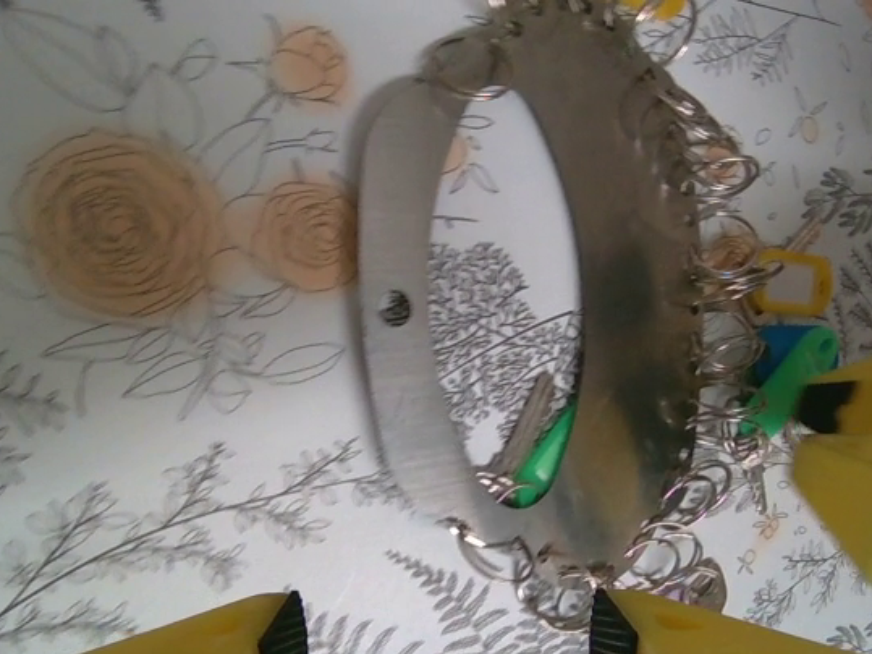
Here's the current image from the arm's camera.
Q1. need to line up on the flower-printed table cover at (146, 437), how much each way
A1. 6.7 cm left and 0.1 cm up

Q2. Give me the depth of the flower-printed table cover.
A2. around 14.0 cm

